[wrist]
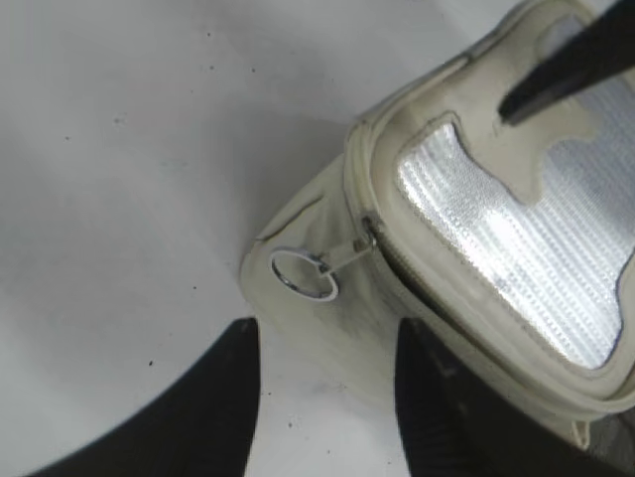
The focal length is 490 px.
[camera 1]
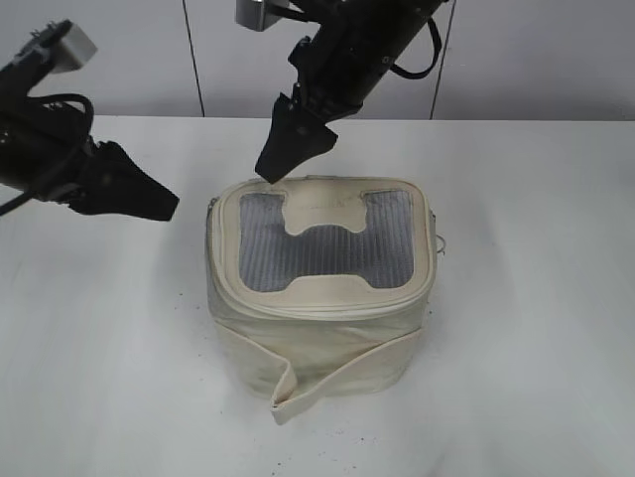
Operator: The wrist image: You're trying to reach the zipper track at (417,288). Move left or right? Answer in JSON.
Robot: {"answer": "right"}
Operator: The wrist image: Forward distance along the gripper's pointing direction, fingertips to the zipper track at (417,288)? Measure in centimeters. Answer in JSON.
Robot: {"answer_cm": 4}
